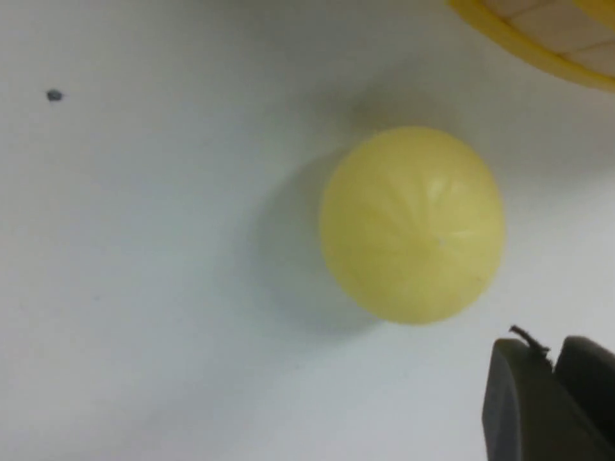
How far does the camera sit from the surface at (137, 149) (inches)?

6.8in

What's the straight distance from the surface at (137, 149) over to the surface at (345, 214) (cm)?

6.6cm

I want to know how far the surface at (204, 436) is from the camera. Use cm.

18.8cm

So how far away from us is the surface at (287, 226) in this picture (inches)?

7.1in

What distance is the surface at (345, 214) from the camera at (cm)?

15.2cm

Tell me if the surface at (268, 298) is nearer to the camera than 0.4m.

Yes

